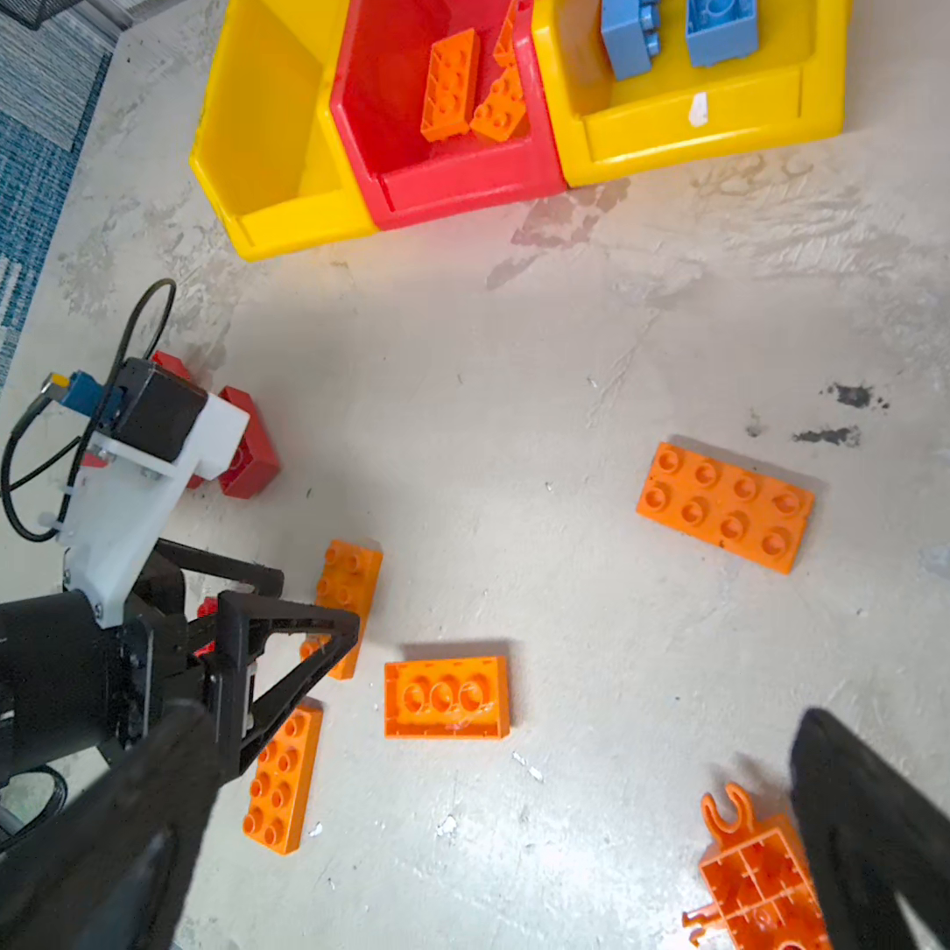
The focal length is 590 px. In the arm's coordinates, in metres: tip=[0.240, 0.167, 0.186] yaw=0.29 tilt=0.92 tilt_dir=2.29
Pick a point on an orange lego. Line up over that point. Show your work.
Orange lego: at (719, 503)
Spot straight below the gripper: (703, 686)
Offset right in the image ≈ 0.016 m
Offset up in the image ≈ 0.066 m
Image right, in the arm's axes = (cos(yaw), sin(yaw)) = (cos(0.29), sin(0.29)) = (0.958, 0.286)
Image up, in the arm's axes = (-sin(yaw), cos(yaw)) = (-0.286, 0.958)
Move = offset right × image right + offset up × image up = 0.016 × (0.958, 0.286) + 0.066 × (-0.286, 0.958) = (-0.004, 0.068) m
New position = tip + move = (0.240, 0.167) + (-0.004, 0.068) = (0.236, 0.235) m
Length of the move = √((-0.004)² + 0.068²) = 0.068 m
Lined up before moving (within 0.02 m)? 0.068 ≥ 0.02, so no
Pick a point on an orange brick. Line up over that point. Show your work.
Orange brick: at (281, 780)
Spot straight below the gripper: (703, 686)
Offset right in the image ≈ -0.218 m
Offset up in the image ≈ -0.049 m
Image right, in the arm's axes = (cos(yaw), sin(yaw)) = (cos(0.29), sin(0.29)) = (0.958, 0.286)
Image up, in the arm's axes = (-sin(yaw), cos(yaw)) = (-0.286, 0.958)
Move = offset right × image right + offset up × image up = -0.218 × (0.958, 0.286) + (-0.049) × (-0.286, 0.958) = (-0.195, -0.109) m
New position = tip + move = (0.240, 0.167) + (-0.195, -0.109) = (0.045, 0.058) m
Length of the move = √((-0.195)² + (-0.109)²) = 0.223 m
Lined up before moving (within 0.02 m)? 0.223 ≥ 0.02, so no
